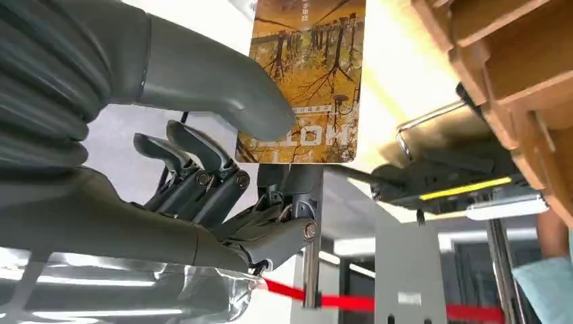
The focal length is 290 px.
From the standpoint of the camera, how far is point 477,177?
0.818 feet

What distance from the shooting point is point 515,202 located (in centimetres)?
34.2

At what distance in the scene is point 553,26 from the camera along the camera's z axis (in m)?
0.108

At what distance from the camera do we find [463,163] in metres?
0.254

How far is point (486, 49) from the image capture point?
12.5 centimetres

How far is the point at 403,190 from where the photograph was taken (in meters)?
0.293

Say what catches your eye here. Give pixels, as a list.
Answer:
- yellow-brown printed plastic card [304,75]
